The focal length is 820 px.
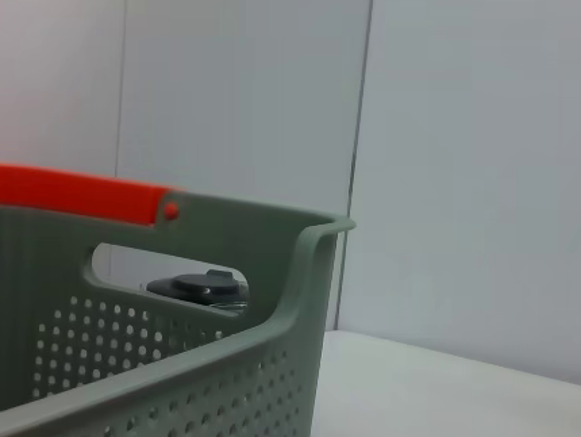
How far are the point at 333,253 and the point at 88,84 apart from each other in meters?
0.270

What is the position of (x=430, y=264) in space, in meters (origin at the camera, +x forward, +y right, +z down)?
(0.901, 0.153, 0.051)

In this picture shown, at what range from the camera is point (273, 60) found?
2.483 feet

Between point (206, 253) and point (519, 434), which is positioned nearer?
point (206, 253)

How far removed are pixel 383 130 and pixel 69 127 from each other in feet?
1.432

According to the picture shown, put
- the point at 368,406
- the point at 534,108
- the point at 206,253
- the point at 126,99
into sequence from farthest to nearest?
1. the point at 534,108
2. the point at 368,406
3. the point at 126,99
4. the point at 206,253

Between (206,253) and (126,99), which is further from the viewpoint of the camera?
(126,99)

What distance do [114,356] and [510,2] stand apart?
58.0 centimetres

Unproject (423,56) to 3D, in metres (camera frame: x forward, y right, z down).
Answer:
(0.888, 0.143, -0.174)

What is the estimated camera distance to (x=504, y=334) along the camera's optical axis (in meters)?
0.876

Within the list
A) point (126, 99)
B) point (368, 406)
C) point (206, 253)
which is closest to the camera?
point (206, 253)

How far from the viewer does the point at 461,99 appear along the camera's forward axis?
34.46 inches

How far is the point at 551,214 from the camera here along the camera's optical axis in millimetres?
849

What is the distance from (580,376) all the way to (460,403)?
192mm

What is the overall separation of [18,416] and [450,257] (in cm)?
72.7

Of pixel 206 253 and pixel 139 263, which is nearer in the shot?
pixel 206 253

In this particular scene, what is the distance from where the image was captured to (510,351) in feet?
2.871

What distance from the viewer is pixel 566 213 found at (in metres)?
0.843

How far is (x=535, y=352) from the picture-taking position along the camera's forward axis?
0.865m

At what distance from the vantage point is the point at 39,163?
0.536 metres

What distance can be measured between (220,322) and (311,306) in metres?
0.105

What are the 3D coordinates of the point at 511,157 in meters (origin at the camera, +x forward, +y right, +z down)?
(0.860, 0.230, -0.063)

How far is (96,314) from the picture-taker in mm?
481
